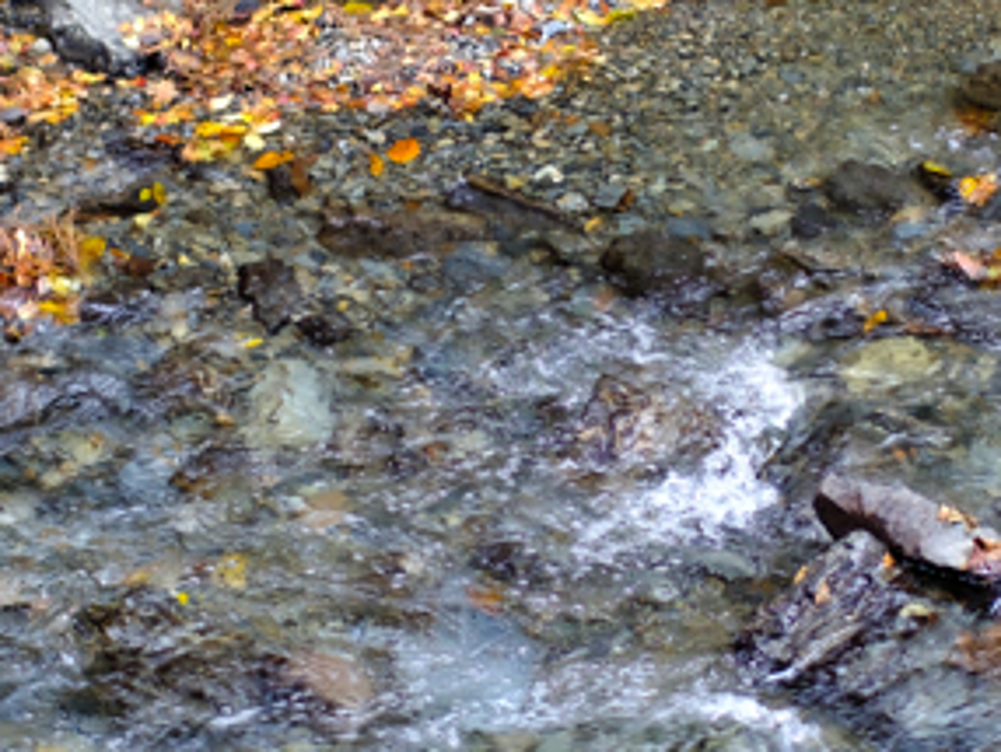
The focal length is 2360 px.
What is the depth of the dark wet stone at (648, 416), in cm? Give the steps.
Edge pixels: (576, 423), (722, 431)
Real size ≈ 32.9 cm
Size in pixels = sqrt((722 - 576)^2 + (431 - 423)^2) = 146 px
Depth = focal length * real size / size in pixels = 2360 * 32.9 / 146 = 531.8 cm
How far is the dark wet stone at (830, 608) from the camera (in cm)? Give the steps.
Edge pixels: (740, 654), (882, 544)
Real size ≈ 36.1 cm
Size in pixels = sqrt((882 - 740)^2 + (654 - 544)^2) = 180 px
Depth = focal length * real size / size in pixels = 2360 * 36.1 / 180 = 473.3 cm
